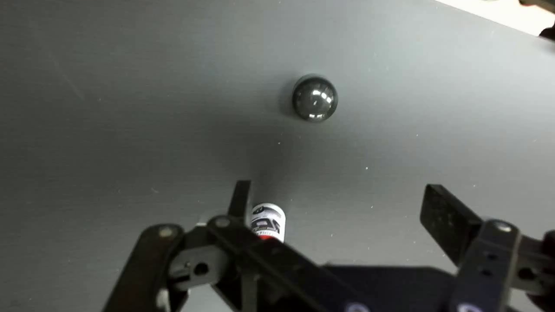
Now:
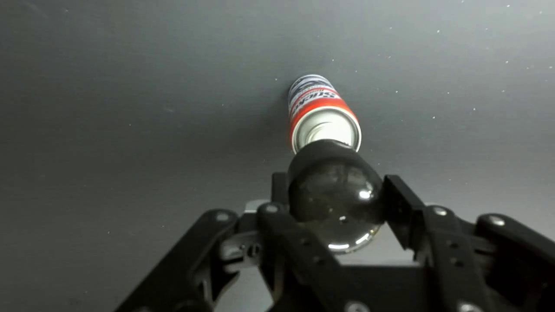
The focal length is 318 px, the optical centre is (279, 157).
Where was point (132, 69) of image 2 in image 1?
[137, 154]
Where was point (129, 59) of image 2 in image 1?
[137, 147]
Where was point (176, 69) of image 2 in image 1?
[171, 166]
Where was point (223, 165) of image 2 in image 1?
hidden
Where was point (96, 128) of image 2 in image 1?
[91, 184]
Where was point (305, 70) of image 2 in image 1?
[269, 199]
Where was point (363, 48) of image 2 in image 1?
[316, 199]
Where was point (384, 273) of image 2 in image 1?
on the gripper
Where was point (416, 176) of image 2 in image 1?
hidden
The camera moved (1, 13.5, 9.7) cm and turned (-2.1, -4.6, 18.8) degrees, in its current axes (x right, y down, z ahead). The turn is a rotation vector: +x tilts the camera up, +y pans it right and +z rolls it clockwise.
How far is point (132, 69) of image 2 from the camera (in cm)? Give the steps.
Same point in image 1: (137, 154)
Lens distortion: small
With the camera's turn undone = (137, 154) rotated by (2.1, 4.6, -18.8) degrees = (171, 183)
Shift in y = 183 - 69 = 114 px
Pixels from centre = 183 - 157 = 26 px
Depth = (focal length × move down - pixels from centre × move ahead) / shift = (318 × 13.5 - 26 × 9.7) / 114 = (4293 - 252.2) / 114 = 4040.8 / 114 = 35.4 cm
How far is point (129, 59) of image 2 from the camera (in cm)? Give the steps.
Same point in image 1: (137, 147)
Lens distortion: small
With the camera's turn undone = (137, 147) rotated by (2.1, 4.6, -18.8) degrees = (169, 177)
Shift in y = 177 - 59 = 118 px
Pixels from centre = 177 - 157 = 20 px
Depth = (focal length × move down - pixels from centre × move ahead) / shift = (318 × 13.5 - 20 × 9.7) / 118 = (4293 - 194) / 118 = 4099 / 118 = 34.7 cm
